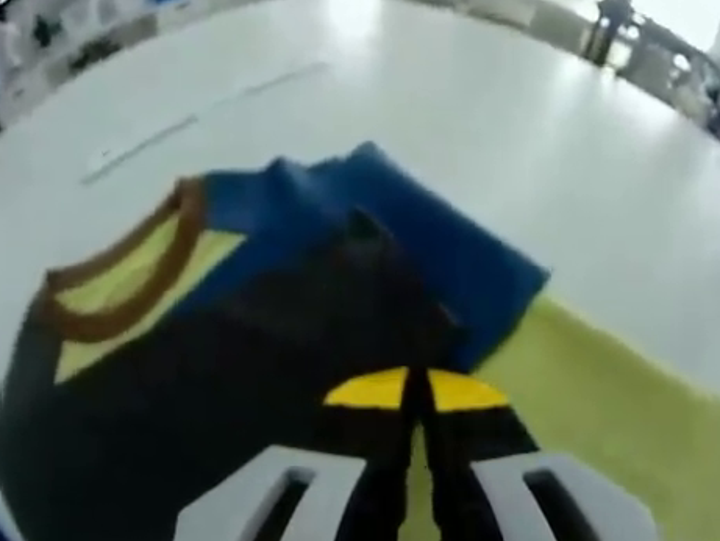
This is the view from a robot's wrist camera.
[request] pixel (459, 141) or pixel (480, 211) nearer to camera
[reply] pixel (480, 211)
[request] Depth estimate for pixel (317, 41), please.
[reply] 38.9 centimetres
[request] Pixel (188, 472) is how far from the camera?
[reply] 10.4 centimetres
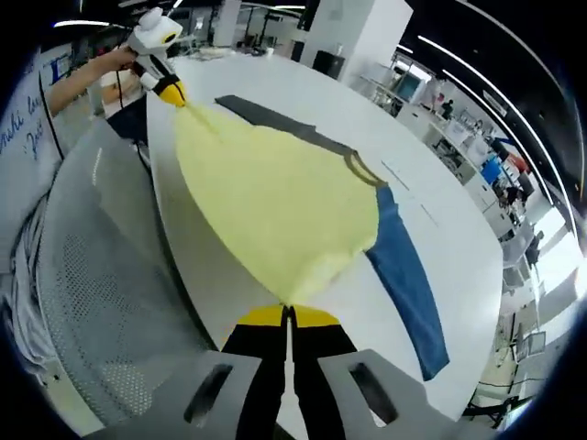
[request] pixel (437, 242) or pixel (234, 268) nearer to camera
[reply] pixel (234, 268)
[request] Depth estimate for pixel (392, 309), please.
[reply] 26.5 centimetres
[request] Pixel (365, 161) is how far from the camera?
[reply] 49.1 centimetres
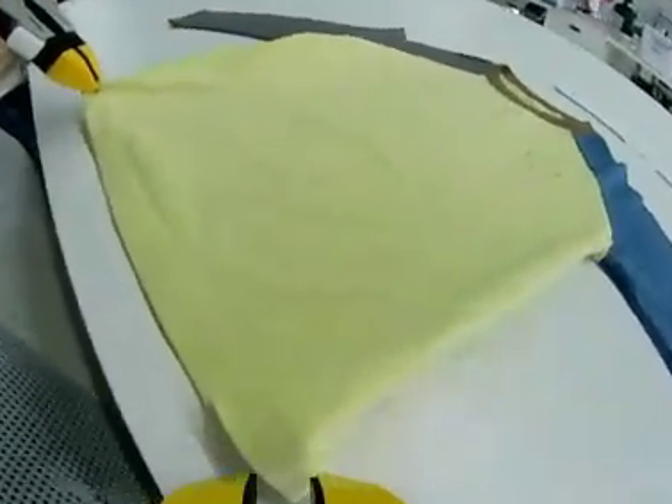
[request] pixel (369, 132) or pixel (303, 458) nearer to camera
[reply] pixel (303, 458)
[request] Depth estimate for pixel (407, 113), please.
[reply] 28.6 centimetres
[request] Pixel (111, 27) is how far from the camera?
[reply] 50.6 centimetres
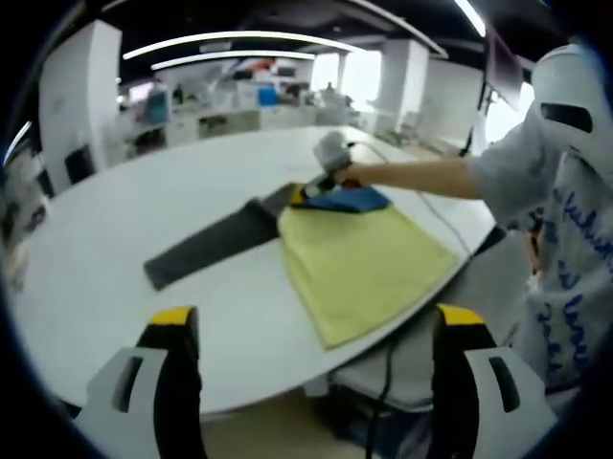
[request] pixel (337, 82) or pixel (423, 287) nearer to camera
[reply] pixel (423, 287)
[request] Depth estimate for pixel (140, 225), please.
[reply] 39.3 centimetres
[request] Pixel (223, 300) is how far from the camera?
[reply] 29.0 centimetres
